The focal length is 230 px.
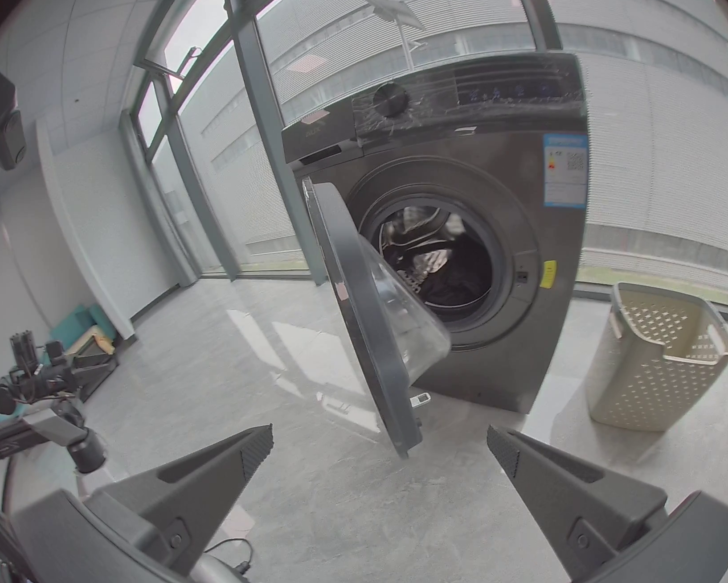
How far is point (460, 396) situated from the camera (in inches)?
25.29

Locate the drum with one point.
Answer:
[431,254]

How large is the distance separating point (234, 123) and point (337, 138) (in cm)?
173.5

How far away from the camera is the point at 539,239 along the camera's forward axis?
319 mm

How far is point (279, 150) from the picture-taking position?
4.223 feet

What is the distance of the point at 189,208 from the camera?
2.385 meters

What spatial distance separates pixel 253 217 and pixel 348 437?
6.413 ft

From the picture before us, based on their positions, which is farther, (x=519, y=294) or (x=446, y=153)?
(x=519, y=294)

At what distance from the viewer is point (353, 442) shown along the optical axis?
0.634 metres

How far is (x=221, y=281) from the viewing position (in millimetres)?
2697

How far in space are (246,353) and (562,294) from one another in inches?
54.74

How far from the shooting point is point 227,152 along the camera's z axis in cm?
164.9

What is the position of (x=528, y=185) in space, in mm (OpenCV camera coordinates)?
(247, -166, 290)

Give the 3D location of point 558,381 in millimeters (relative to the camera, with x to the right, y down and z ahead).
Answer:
(650, 290, 586)

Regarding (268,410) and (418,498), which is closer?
(418,498)

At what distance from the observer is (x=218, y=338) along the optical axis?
4.733 ft

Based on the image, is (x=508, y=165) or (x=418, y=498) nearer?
(x=508, y=165)

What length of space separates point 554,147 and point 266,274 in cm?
231.2
